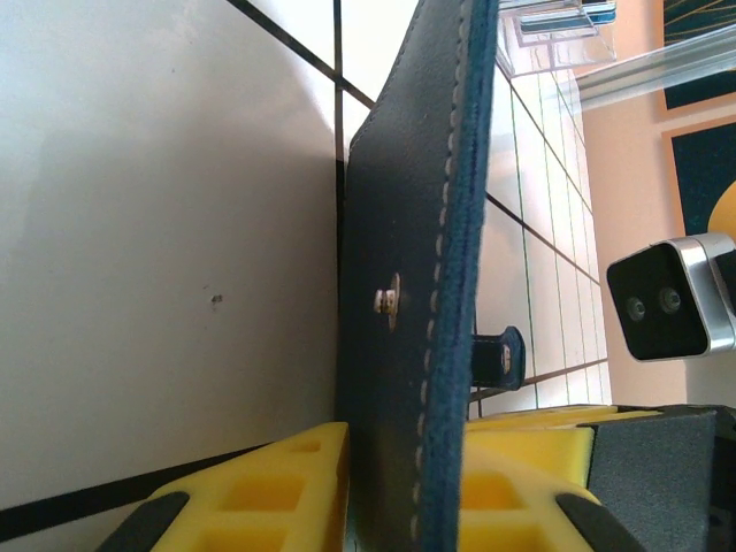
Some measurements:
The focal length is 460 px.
1. Given 0.048 meters, is pixel <470, 452> nearer the camera than that?
no
2. Is pixel <547, 311> more remote from the camera than pixel <377, 363>?
yes
3. Which is closer to where the photo was taken from, pixel <508, 227> or pixel <32, 216>? Tell me briefly.
The nearer one is pixel <32, 216>.
4. If you stretched a string from pixel <377, 363> straight to pixel <470, 452>, how long would it be? Answer in metres. Tell me briefly.
Estimated: 0.022 meters.
5. Is pixel <201, 476> nearer than 0.1 meters to the camera or not?
yes
6. Give the 3D distance separating pixel <62, 306> and pixel <32, 216>. Answer in metres. Tell me briefly.
Roughly 0.013 meters.
7. Pixel <62, 306> is how far from the camera? Answer in metres. Tell me briefly.
0.066 meters from the camera.
